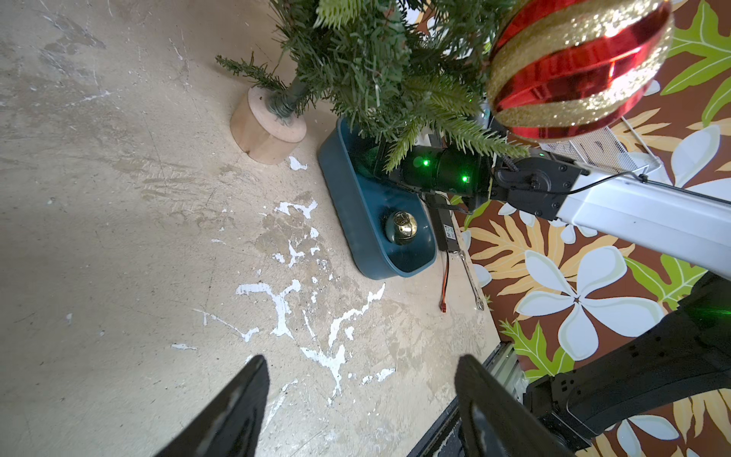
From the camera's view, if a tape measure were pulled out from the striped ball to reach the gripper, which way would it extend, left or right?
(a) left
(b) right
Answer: a
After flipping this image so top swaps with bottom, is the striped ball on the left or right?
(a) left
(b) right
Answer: b
